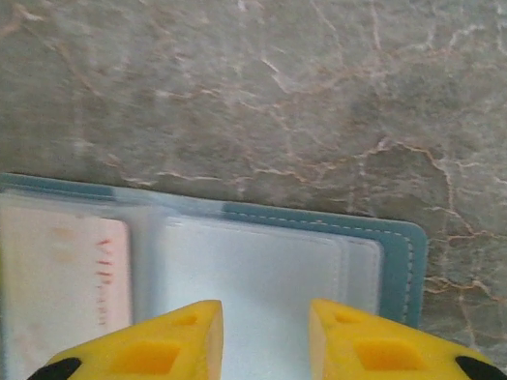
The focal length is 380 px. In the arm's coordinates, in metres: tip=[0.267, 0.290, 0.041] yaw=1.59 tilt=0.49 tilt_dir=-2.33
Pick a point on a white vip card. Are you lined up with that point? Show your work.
White vip card: pixel (65, 260)
Going straight down, the gripper lands at: (291, 283)
Offset right in the picture: about -0.077 m
Offset up in the picture: about 0.001 m
Picture right, in the arm's axes = (cos(yaw), sin(yaw)) = (cos(1.59), sin(1.59)) = (-0.019, 1.000)
Picture up, in the arm's axes = (-sin(yaw), cos(yaw)) = (-1.000, -0.019)
Move = offset right * picture right + offset up * picture up = -0.077 * (-0.019, 1.000) + 0.001 * (-1.000, -0.019) = (0.000, -0.077) m
Target = tip + move = (0.267, 0.290) + (0.000, -0.077) = (0.267, 0.213) m
Distance to move = sqrt(0.000^2 + (-0.077)^2) = 0.077 m
Lined up (within 0.02 m)? 0.077 >= 0.02, so no
